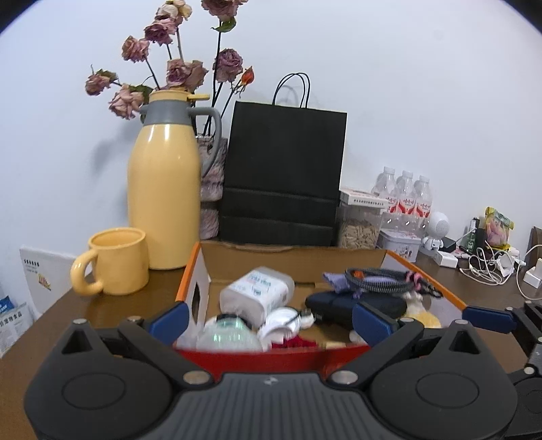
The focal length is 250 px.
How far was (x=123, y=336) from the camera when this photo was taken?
7.7 centimetres

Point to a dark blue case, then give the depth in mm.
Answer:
(333, 306), 276 mm

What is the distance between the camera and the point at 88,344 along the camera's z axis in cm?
6.6

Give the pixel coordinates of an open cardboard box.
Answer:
(203, 271)

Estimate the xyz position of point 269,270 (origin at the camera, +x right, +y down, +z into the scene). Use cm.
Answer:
(-0.3, 3.6, 34.9)

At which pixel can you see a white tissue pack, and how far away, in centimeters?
[257, 293], 29.4 centimeters

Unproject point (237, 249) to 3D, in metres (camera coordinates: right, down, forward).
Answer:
(-0.052, 0.007, 0.374)

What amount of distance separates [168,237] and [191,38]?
570 millimetres

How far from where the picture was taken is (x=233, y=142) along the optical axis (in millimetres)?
510

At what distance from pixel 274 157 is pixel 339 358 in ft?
1.451

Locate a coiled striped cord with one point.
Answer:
(379, 283)

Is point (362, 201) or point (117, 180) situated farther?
point (117, 180)

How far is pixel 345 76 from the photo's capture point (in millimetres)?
546

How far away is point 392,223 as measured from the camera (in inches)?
24.76

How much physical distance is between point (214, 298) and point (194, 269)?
71 mm

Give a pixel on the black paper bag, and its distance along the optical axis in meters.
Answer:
[285,169], 0.527 meters

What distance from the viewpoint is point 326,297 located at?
1.008 ft

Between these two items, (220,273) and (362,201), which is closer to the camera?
(220,273)

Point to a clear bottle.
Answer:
[227, 333]

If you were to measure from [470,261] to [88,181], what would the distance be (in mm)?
1207

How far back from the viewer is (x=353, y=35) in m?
0.498

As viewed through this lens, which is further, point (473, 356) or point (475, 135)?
point (475, 135)

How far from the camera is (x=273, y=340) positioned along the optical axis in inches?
9.21
